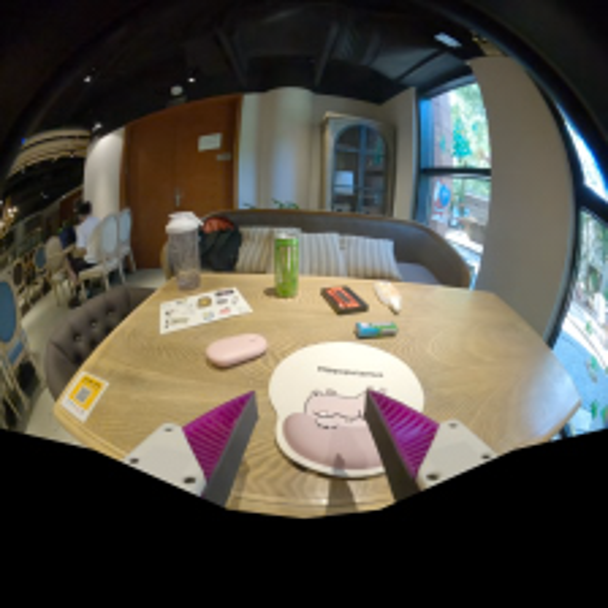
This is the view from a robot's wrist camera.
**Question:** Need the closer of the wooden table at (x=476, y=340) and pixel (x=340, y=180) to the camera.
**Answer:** The nearer one is the wooden table at (x=476, y=340).

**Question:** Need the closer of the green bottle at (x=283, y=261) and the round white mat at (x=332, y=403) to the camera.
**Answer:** The nearer one is the round white mat.

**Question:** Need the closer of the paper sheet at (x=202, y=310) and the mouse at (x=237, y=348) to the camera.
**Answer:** The nearer one is the mouse.

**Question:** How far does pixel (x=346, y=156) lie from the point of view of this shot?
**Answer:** Close to 231.4 centimeters.

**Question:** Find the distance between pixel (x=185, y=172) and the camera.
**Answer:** Depth: 262.1 centimeters.

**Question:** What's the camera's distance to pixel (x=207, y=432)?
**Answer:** Roughly 9.6 centimeters from the viewpoint.

